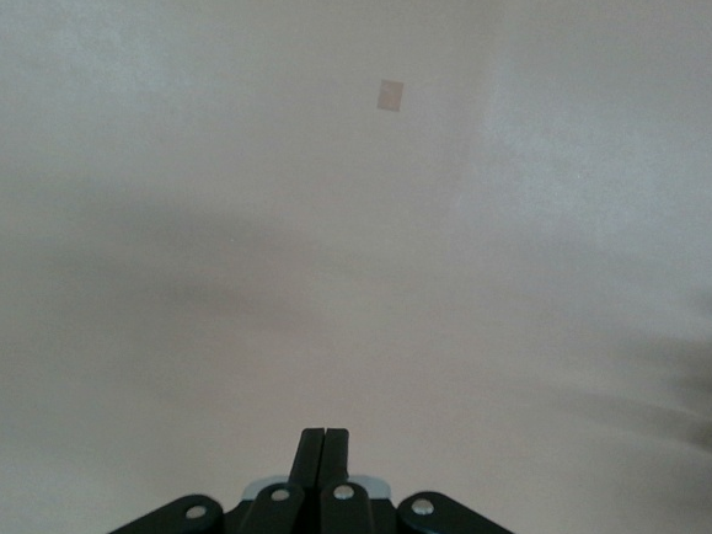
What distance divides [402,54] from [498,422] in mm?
427

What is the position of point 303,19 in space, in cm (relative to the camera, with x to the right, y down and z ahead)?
(-5.4, -25.4, 49.0)

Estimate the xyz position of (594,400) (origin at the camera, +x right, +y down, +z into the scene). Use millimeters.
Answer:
(281, 157, 554)

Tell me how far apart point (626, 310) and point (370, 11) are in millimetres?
427

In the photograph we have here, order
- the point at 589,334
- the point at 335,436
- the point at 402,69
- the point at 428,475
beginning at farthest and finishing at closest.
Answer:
the point at 428,475
the point at 589,334
the point at 402,69
the point at 335,436

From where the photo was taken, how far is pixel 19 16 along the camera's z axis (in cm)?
49.8

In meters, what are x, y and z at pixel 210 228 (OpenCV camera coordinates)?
(-0.161, -0.043, 0.530)

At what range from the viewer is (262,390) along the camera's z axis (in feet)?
1.85

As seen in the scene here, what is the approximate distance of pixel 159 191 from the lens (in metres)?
0.53

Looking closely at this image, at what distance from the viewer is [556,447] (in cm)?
56.6

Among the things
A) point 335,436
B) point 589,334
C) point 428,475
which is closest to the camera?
point 335,436

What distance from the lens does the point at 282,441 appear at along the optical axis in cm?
57.4

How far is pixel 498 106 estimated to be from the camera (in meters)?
0.50

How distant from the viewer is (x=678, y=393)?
55.0cm

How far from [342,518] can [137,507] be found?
2.019 ft

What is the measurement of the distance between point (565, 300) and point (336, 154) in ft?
0.99

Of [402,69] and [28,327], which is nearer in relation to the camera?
[402,69]

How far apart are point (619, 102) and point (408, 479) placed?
1.596 feet

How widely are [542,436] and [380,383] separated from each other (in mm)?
206

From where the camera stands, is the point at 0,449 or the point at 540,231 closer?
the point at 540,231

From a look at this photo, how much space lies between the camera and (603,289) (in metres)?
0.53

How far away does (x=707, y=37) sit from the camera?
0.48 m
